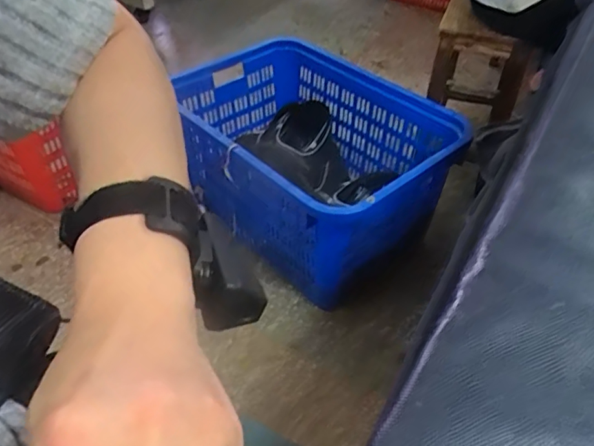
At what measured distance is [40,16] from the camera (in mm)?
258

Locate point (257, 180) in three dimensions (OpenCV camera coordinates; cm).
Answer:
(-8.0, -8.7, 102.2)

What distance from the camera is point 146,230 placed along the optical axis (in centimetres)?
23.5

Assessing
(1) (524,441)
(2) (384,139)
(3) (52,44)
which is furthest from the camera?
(2) (384,139)

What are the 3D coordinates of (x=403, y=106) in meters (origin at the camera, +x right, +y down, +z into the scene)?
(0.248, -0.270, 1.179)

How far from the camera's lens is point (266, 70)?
55.05 inches

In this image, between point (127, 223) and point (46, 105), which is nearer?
point (127, 223)

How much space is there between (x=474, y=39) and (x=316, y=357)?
762 millimetres

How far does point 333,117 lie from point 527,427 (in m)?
1.21

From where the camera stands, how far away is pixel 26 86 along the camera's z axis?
0.876 ft

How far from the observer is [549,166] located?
1.225 ft

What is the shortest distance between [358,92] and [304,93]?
19.8 centimetres

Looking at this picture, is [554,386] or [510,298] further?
[510,298]

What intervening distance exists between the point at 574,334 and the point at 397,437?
4.22 inches

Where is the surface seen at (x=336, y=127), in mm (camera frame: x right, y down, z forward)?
(106, -259, 1381)

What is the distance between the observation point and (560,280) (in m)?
0.28

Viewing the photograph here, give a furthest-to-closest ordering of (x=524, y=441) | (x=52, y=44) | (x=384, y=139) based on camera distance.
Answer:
(x=384, y=139)
(x=52, y=44)
(x=524, y=441)

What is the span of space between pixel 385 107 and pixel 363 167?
189mm

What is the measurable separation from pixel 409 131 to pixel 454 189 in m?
0.27

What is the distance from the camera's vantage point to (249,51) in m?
1.37

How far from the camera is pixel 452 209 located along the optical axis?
1.37 meters

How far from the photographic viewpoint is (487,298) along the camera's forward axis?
0.894ft

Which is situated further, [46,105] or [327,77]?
[327,77]
